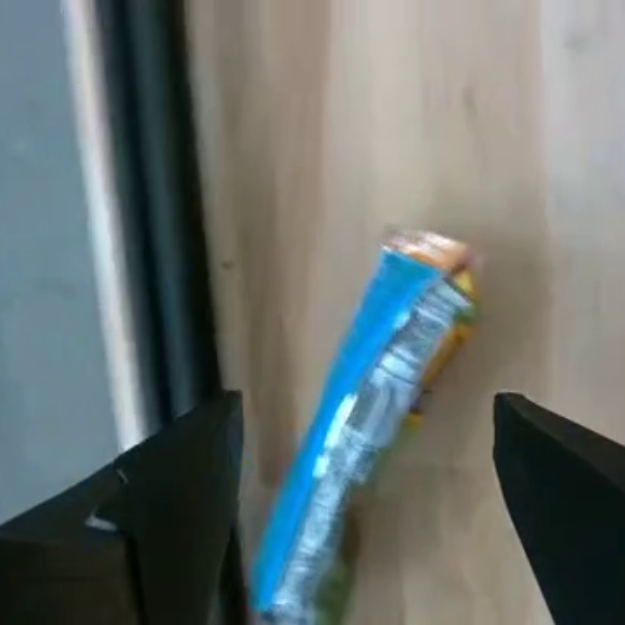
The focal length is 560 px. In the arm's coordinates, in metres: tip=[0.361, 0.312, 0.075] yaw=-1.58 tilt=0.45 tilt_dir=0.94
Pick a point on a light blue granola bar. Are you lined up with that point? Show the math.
Light blue granola bar: pixel (374, 391)
Spot straight below the gripper: (404, 385)
Error right in the image ≈ -0.007 m
Error up in the image ≈ -0.002 m
Image right, in the arm's axes = (cos(yaw), sin(yaw)) = (cos(-1.58), sin(-1.58)) = (-0.009, -1.000)
Image up, in the arm's axes = (-sin(yaw), cos(yaw)) = (1.000, -0.009)
Move = error right × image right + error up × image up = -0.007 × (-0.009, -1.000) + (-0.002) × (1.000, -0.009) = (-0.002, 0.007) m
New position = tip + move = (0.361, 0.312) + (-0.002, 0.007) = (0.359, 0.319) m
Length of the move = √((-0.002)² + 0.007²) = 0.007 m
Lined up (within 0.02 m)? 0.007 < 0.02, so yes
